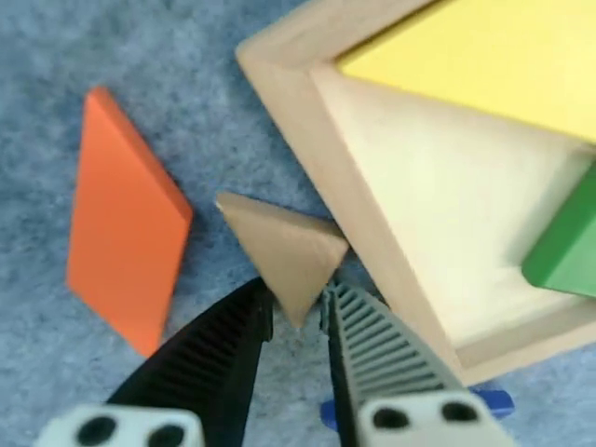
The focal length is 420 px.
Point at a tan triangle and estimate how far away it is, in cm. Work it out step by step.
Location: (283, 250)
Endpoints: (254, 263), (322, 220)
Apparent size = sqrt((322 - 254)^2 + (263 - 220)^2) = 80 px
Real size ≈ 2.0 cm
Distance from the camera = focal length * real size / apparent size = 420 * 2.0 / 80 = 10.5 cm
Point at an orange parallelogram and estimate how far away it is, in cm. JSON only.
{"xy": [122, 219], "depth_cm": 9.5}
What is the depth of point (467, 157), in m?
0.096
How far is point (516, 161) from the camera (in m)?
0.097
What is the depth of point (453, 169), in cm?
9.7
